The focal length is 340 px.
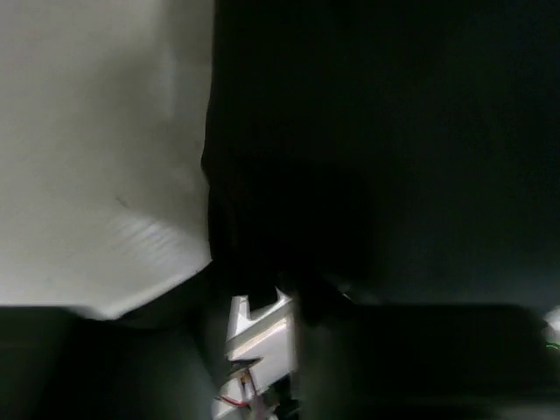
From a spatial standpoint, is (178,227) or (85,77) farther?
(178,227)

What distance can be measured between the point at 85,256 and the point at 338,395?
9.5 cm

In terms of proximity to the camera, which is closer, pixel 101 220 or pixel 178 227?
pixel 101 220

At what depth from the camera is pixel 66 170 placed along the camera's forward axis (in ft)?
0.243

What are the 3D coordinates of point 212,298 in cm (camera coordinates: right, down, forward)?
(-1.5, 2.2, 8.7)

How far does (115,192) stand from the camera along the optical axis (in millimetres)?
88

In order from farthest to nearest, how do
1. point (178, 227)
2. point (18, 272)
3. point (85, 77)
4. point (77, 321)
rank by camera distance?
point (178, 227), point (18, 272), point (85, 77), point (77, 321)

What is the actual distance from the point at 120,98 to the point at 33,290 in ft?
0.239

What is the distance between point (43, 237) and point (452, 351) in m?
0.095

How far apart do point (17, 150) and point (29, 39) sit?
0.023 metres

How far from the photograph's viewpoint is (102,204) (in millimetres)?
89

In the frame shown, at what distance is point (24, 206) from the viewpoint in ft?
0.253

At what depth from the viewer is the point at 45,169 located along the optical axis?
0.234 feet

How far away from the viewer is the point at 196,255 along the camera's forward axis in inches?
5.35

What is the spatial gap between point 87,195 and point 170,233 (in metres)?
0.035

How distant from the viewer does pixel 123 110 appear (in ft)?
0.228

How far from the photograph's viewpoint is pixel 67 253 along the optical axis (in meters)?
0.098

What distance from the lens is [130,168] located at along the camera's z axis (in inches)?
3.29

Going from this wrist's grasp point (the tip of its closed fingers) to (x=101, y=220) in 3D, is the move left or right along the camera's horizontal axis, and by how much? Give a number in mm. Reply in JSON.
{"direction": "left", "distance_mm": 42}

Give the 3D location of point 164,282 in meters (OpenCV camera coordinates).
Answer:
(-0.045, 0.028, 0.141)

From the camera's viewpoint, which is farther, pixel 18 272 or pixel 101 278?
pixel 101 278

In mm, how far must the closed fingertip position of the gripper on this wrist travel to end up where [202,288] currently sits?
58

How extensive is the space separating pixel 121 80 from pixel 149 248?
0.065 meters

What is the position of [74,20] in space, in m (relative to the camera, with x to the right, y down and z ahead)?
(-0.031, -0.030, 0.053)

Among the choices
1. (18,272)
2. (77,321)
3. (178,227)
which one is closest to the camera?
(77,321)

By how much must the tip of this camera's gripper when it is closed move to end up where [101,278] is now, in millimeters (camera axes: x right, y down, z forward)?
(-53, 6, -33)
